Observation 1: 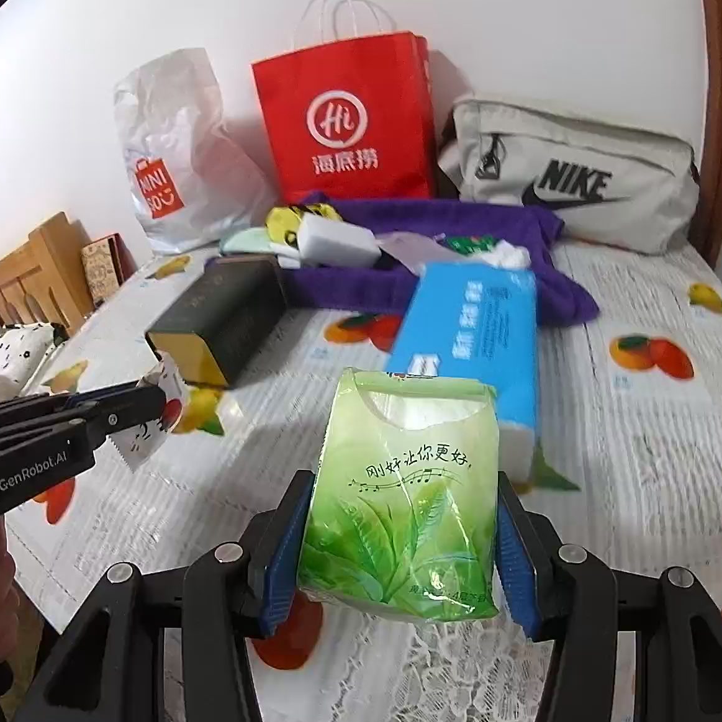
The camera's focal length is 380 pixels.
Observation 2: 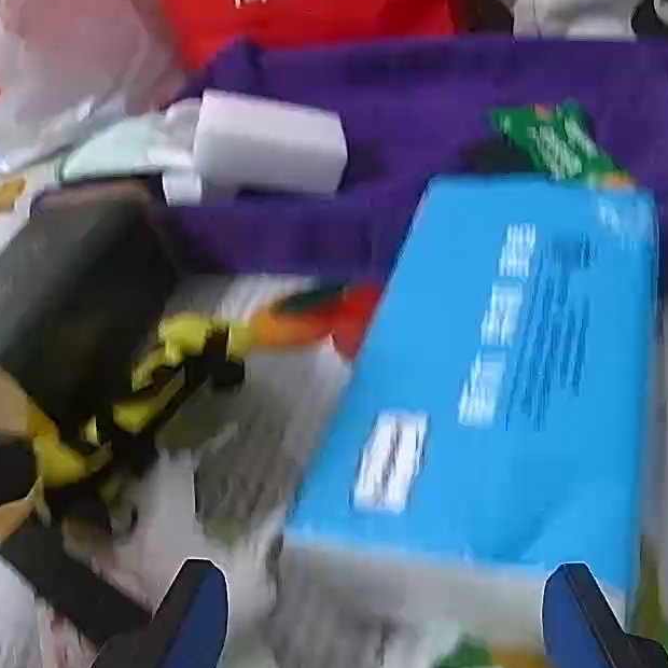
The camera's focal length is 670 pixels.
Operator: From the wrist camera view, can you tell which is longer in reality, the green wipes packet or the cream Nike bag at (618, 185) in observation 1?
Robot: The cream Nike bag.
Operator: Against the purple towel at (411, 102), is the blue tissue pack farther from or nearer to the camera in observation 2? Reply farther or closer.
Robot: Closer.
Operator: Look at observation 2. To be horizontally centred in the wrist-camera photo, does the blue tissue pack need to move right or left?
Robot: Left.
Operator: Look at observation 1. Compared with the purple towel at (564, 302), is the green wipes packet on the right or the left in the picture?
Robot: Left.
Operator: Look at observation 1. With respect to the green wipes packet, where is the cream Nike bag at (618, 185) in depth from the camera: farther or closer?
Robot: Farther.
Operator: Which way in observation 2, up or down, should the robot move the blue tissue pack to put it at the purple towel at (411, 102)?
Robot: Up.
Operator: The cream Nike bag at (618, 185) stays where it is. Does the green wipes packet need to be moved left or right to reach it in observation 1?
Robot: Right.
